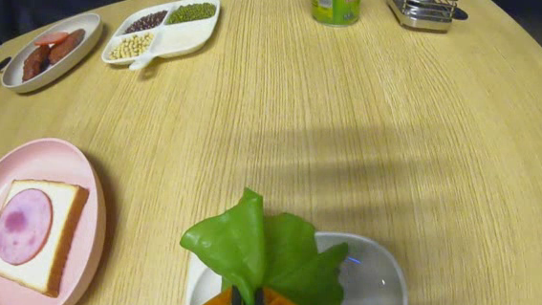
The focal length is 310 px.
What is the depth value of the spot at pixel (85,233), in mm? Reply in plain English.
Measured from the camera, the spot at pixel (85,233) is 216 millimeters away.
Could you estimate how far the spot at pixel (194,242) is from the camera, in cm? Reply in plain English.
The spot at pixel (194,242) lies at roughly 15.6 centimeters from the camera.
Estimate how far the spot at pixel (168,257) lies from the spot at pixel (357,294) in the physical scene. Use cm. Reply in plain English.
Going straight from the spot at pixel (357,294) to the spot at pixel (168,257) covers 13.6 centimeters.
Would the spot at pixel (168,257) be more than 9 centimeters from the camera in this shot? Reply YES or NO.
YES
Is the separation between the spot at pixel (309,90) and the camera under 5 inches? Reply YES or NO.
NO
